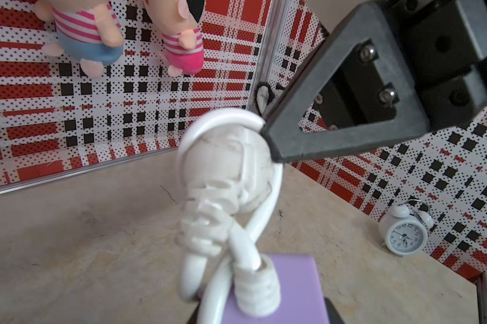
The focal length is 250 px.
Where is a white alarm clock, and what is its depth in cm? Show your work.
Position in the image: (404, 225)
Endpoints: (383, 239), (430, 215)
Size in the image = √((430 − 383)² + (239 − 215)²) = 53 px
Actual size ≈ 10.4 cm
Depth = focal length × actual size ÷ size in the image = 250 × 10.4 ÷ 53 = 49.1 cm
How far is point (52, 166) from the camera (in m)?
0.495
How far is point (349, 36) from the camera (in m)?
0.111
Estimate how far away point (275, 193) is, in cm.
9.2
